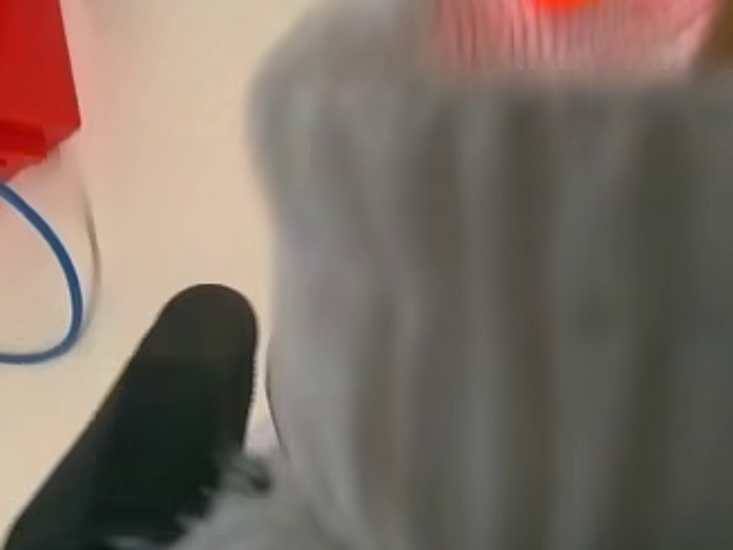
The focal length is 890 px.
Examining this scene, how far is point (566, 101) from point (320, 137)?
1.23 inches

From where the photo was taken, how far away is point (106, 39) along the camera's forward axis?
16.58 inches

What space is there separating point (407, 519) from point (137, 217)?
0.35 metres

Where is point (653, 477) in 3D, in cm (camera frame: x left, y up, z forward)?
(-2.5, -1.8, 7.9)

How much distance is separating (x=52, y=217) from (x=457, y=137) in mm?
402

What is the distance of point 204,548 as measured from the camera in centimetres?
7.2

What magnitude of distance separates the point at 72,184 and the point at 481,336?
1.297 feet

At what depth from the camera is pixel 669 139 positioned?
3.71 inches

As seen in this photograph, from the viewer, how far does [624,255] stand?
0.287ft

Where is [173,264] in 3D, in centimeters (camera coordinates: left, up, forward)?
(8.7, 0.5, 38.8)

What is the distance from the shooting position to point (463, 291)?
8.4 cm

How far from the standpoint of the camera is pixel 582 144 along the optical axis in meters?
0.09

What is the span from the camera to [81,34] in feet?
1.43

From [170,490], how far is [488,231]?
0.04 metres

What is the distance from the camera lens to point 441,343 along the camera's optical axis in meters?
0.08

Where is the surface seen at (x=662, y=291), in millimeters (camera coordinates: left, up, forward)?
(-29, -2, 88)

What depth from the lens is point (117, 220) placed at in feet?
1.36
